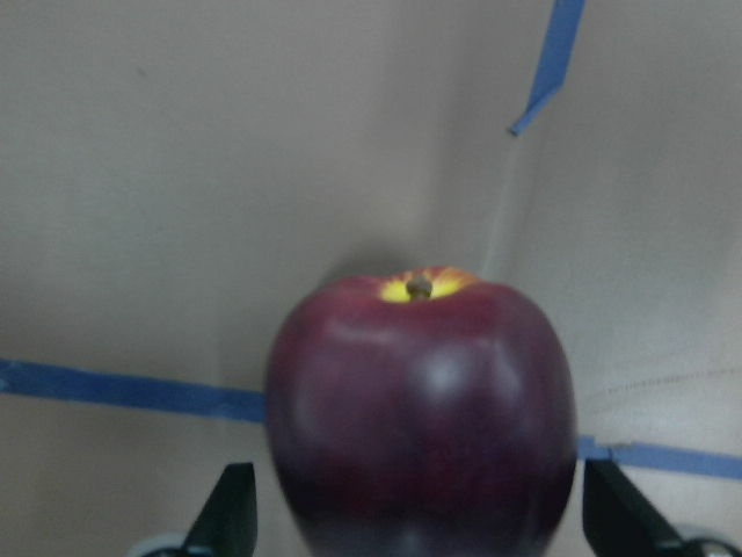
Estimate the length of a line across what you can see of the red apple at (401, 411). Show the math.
Physical span ≈ 9.2 cm
Opposite edges: (267, 411), (574, 411)
Span in pixels = 574 − 267 = 307 px
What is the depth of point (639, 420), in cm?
20.0
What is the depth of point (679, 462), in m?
0.21
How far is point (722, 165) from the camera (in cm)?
18.5
